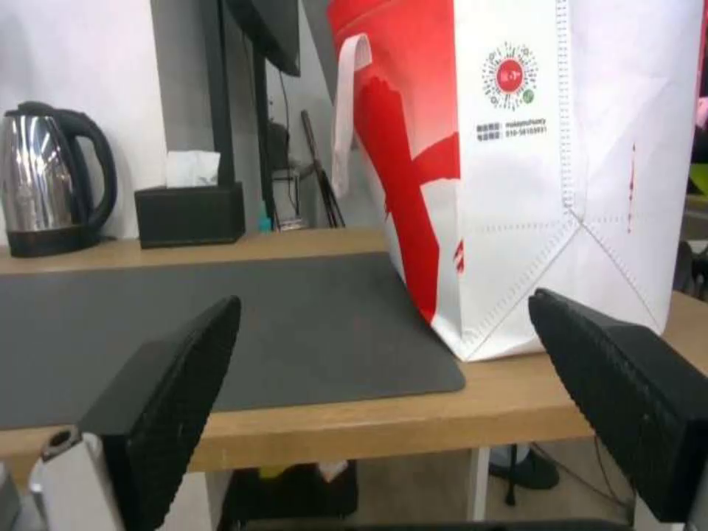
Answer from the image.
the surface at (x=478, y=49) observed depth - 277 mm
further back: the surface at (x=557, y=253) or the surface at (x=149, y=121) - the surface at (x=149, y=121)
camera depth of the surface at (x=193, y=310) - 430 mm
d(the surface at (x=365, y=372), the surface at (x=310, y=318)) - 116 mm
